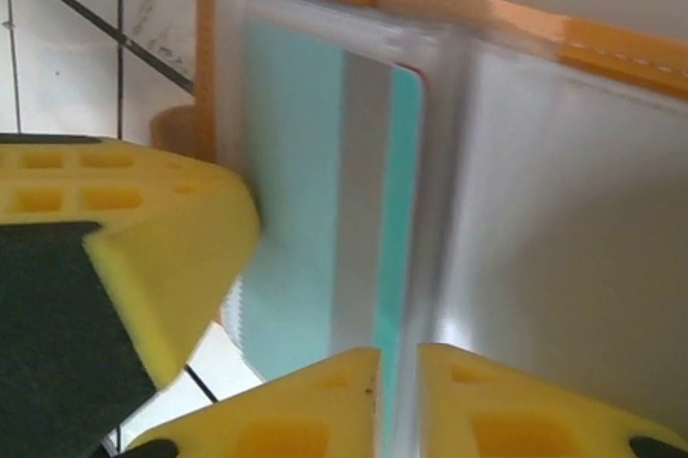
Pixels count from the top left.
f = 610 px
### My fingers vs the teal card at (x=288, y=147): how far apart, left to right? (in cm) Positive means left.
+2.3

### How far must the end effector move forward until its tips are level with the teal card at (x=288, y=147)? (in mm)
46

